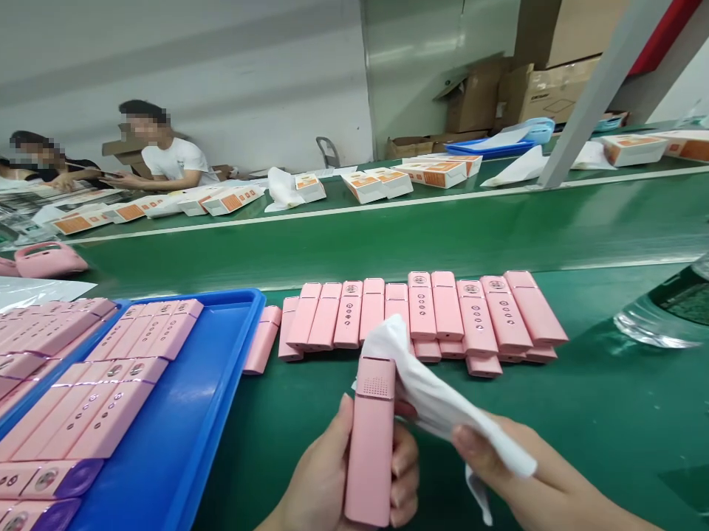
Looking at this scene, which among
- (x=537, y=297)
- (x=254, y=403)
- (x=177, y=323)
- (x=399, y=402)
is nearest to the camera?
(x=399, y=402)

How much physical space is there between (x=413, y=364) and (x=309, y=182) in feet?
2.74

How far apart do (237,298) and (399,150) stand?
2803mm

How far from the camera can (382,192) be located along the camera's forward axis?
2.439 feet

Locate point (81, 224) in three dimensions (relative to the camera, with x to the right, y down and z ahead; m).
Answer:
(-1.140, -0.226, 0.878)

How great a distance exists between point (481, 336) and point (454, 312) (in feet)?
0.14

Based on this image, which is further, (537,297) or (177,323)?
(177,323)

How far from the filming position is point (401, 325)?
21.9 centimetres

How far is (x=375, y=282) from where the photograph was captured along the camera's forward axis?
33.8cm

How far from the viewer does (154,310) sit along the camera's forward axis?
1.148 feet

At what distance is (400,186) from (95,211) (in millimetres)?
1226

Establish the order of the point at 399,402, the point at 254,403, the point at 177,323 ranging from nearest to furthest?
1. the point at 399,402
2. the point at 254,403
3. the point at 177,323

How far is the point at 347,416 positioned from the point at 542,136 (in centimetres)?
144.4

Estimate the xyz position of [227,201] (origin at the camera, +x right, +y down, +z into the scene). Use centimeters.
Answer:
(-45.1, -29.9, 78.7)

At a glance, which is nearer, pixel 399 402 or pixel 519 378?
pixel 399 402

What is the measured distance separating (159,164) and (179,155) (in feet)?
0.60

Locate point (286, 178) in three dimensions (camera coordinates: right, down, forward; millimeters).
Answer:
(-267, -454, 890)

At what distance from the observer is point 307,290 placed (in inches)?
13.32

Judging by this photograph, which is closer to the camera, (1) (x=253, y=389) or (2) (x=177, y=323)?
(1) (x=253, y=389)

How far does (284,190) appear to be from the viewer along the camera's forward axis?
0.81m

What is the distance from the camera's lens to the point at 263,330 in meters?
0.32

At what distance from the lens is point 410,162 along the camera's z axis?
88.9cm

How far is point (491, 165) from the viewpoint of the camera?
951mm
